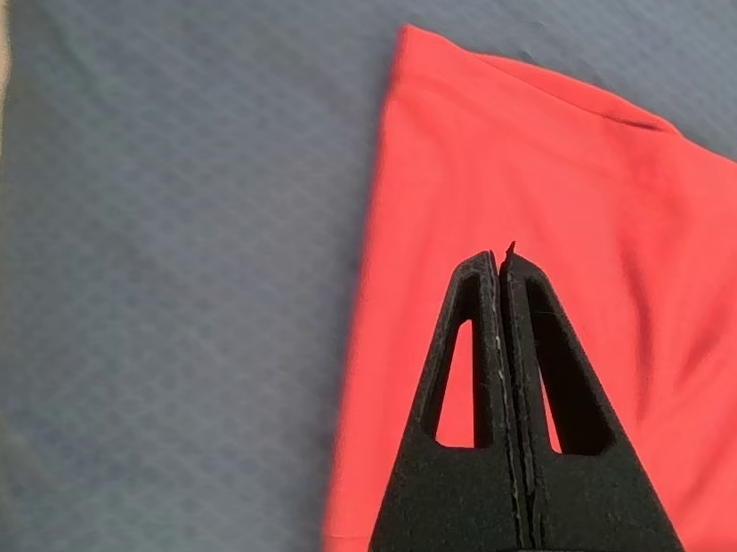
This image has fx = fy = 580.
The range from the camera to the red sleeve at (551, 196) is 8.5 in.
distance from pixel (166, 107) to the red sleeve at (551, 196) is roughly 5.6 in
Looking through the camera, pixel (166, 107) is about 8.4 in away.
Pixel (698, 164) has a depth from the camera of 8.3 in.
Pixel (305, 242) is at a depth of 8.2 in.
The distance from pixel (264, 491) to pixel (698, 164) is 7.8 in.
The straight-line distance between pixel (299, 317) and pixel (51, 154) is 4.1 in.
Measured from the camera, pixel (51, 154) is 8.6 in away.
